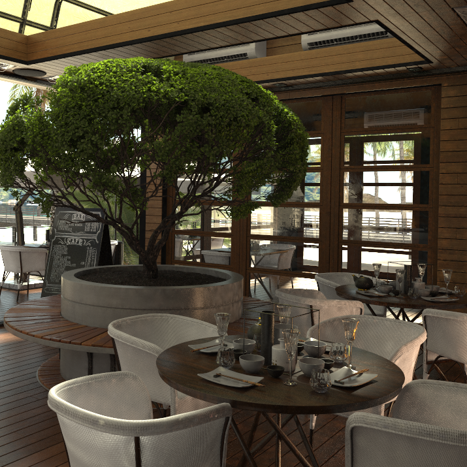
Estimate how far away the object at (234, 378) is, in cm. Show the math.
Endpoints: (198, 374), (262, 385)
Physical size ≈ 28.2 cm
Size in the image = √((262 - 198)² + (385 - 374)²) = 65 px
Focal length ≈ 580 px
Depth = focal length · physical size / size in the image = 580 · 28.2 / 65 = 251.6 cm
